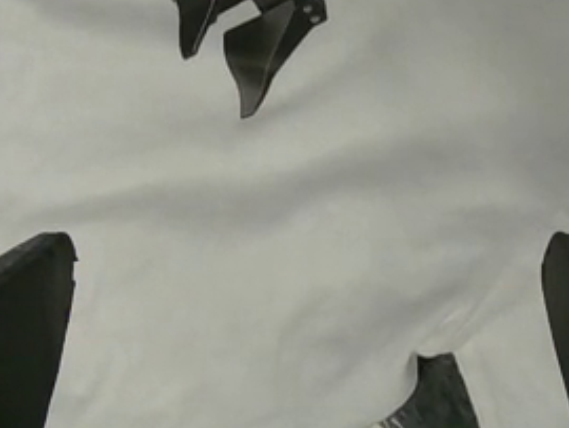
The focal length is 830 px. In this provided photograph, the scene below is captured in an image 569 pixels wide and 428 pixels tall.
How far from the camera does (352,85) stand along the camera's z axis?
0.289 m

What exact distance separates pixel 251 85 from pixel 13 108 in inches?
5.13

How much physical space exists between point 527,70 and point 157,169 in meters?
0.161

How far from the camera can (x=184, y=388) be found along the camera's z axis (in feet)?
1.258

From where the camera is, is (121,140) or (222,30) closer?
(222,30)

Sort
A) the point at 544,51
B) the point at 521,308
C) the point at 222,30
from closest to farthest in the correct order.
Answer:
the point at 544,51, the point at 521,308, the point at 222,30

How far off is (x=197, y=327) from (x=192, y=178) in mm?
70

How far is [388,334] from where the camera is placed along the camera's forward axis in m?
0.317

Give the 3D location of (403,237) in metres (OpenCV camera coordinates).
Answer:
(0.043, 0.008, 0.299)

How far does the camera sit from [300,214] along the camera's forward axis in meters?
0.319

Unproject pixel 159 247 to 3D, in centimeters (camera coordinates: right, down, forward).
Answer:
(-5.4, 1.4, 36.1)

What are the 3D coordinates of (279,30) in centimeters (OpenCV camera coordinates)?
(-0.2, -6.7, 29.5)

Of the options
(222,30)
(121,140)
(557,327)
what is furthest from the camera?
(121,140)

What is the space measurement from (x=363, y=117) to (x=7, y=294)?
0.189m

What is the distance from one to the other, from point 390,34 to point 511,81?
0.143 ft

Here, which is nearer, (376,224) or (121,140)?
(376,224)

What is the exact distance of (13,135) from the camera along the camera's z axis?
0.383m

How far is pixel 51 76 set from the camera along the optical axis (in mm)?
359

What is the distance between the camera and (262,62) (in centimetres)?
30.4

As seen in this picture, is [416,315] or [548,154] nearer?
[548,154]

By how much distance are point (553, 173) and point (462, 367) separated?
84 mm

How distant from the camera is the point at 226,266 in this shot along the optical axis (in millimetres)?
346

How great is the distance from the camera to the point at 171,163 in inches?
13.46
